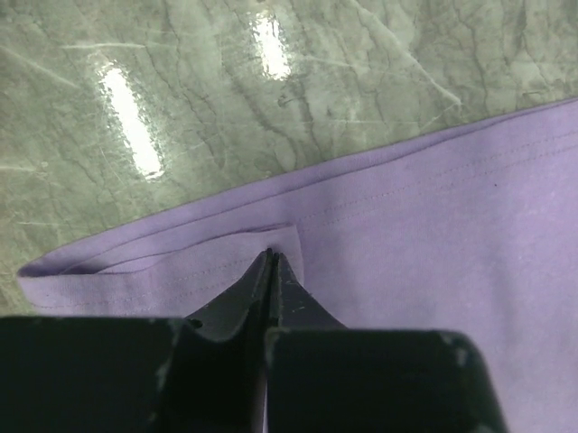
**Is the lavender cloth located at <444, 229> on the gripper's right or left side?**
right

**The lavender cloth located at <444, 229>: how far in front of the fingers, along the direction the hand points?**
1.9 cm

